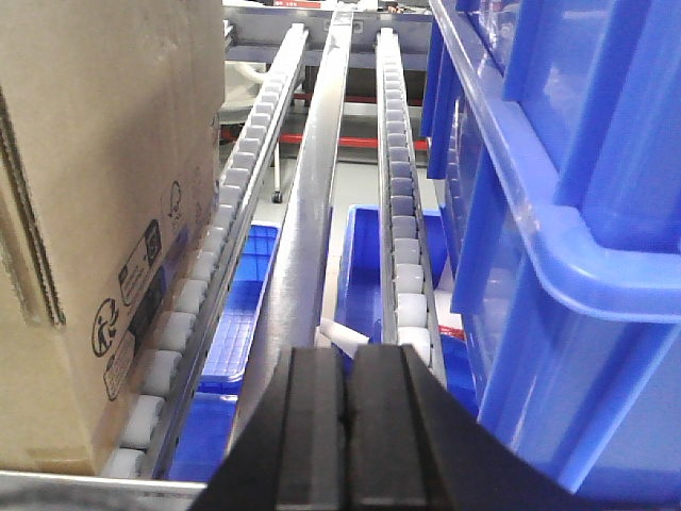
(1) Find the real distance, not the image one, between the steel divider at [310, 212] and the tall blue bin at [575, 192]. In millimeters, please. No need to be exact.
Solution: 306
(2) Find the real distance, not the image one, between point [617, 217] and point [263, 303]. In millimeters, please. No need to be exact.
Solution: 257
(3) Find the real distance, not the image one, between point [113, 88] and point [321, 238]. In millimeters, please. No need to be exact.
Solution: 222
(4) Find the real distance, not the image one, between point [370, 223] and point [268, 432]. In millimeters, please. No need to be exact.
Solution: 1063
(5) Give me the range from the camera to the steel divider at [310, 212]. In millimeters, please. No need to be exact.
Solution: 472
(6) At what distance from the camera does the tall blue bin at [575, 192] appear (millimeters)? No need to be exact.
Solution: 186
